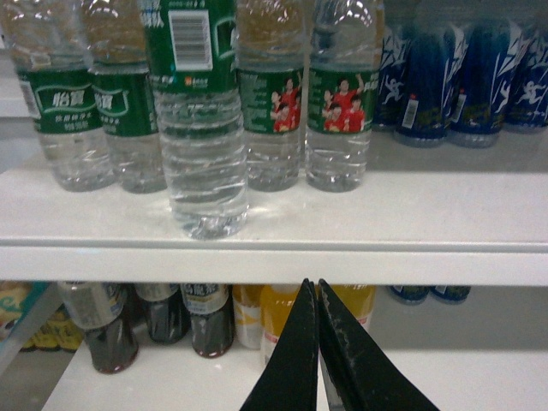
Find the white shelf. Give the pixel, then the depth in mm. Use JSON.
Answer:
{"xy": [342, 214], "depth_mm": 314}

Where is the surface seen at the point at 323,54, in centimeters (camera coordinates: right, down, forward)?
(3.6, -13.4, 28.6)

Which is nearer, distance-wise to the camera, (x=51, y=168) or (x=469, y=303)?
(x=51, y=168)

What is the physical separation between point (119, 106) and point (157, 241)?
122 mm

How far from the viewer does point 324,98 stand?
0.299 meters

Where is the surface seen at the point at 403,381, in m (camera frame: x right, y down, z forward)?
(0.023, 0.031, 0.063)

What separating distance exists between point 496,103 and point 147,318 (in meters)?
0.559

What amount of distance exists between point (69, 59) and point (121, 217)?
0.141m

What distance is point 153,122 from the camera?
31.1 cm

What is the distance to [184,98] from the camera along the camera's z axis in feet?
0.696

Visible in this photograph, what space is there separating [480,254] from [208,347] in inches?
15.29

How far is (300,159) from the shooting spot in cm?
37.6

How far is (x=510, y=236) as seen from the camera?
290 mm

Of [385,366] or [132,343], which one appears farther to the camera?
[132,343]

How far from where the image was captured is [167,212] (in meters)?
0.314

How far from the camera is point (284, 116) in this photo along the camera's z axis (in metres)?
0.304

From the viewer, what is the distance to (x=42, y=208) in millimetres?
319

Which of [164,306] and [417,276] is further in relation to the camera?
[164,306]
